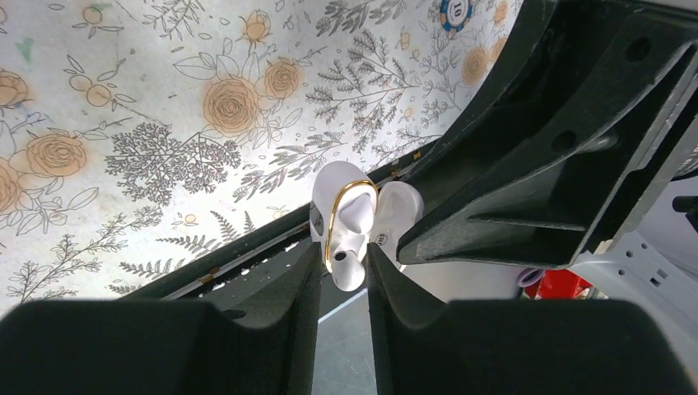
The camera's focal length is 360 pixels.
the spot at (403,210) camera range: 156 mm
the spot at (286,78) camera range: 263 mm
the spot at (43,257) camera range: 224 mm
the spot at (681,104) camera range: 113 mm
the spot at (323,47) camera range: 268 mm
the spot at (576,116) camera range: 123 mm
